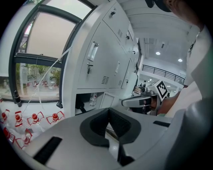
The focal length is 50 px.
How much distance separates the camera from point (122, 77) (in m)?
0.641

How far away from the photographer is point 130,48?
56.7cm

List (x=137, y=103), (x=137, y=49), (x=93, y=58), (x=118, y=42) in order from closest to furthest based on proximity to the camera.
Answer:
(x=137, y=103) → (x=93, y=58) → (x=118, y=42) → (x=137, y=49)

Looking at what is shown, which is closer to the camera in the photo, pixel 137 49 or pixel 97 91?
pixel 97 91

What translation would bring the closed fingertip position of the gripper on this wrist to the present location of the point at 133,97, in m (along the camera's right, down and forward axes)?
(0.094, 0.000, 0.069)

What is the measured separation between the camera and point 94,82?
12.88 inches

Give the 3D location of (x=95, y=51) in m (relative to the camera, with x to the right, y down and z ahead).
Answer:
(-0.065, -0.189, 0.253)

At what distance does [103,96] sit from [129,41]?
72.6 cm

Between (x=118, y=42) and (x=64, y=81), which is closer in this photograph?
(x=118, y=42)

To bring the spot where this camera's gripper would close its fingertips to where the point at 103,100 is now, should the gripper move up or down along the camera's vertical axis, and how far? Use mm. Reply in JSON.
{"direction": "down", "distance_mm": 112}

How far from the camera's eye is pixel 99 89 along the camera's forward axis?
0.389 m

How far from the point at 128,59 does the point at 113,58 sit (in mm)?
337

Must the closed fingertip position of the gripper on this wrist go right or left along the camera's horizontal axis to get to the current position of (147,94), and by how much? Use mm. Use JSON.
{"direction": "right", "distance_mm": 157}

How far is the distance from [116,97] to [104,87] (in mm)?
141

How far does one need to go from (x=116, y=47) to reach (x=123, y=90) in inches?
28.83

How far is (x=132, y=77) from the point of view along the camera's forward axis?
96.3cm

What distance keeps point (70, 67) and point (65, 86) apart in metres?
0.178

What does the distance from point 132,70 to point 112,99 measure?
0.758 m

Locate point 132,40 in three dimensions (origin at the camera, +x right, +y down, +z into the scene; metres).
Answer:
(0.362, -0.627, 0.539)

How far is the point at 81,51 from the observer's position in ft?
0.660

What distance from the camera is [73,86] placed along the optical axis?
23.1cm

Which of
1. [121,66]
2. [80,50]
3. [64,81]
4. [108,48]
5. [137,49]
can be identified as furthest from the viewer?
[137,49]

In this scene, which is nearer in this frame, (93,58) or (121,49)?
(93,58)

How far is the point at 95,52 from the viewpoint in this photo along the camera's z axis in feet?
0.839

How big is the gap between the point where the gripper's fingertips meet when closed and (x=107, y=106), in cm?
39.2

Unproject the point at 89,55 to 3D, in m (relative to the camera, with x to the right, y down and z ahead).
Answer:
(-0.092, -0.153, 0.238)

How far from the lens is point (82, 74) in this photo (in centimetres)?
24.6
